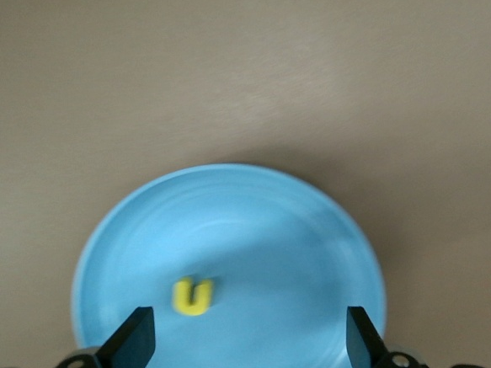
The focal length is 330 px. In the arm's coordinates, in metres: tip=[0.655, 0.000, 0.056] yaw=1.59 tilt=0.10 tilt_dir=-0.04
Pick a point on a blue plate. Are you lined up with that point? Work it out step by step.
Blue plate: pixel (287, 260)
Going straight down, the gripper lands at: (257, 268)
Error right in the image ≈ 0.020 m
Error up in the image ≈ 0.005 m
Image right, in the arm's axes = (cos(yaw), sin(yaw)) = (cos(1.59), sin(1.59)) = (-0.019, 1.000)
Image up, in the arm's axes = (-sin(yaw), cos(yaw)) = (-1.000, -0.019)
Move = error right × image right + error up × image up = 0.020 × (-0.019, 1.000) + 0.005 × (-1.000, -0.019) = (-0.005, 0.020) m
New position = tip + move = (0.655, 0.000) + (-0.005, 0.020) = (0.650, 0.020) m
Length of the move = √((-0.005)² + 0.020²) = 0.021 m
Lined up (within 0.02 m)? 0.021 ≥ 0.02, so no
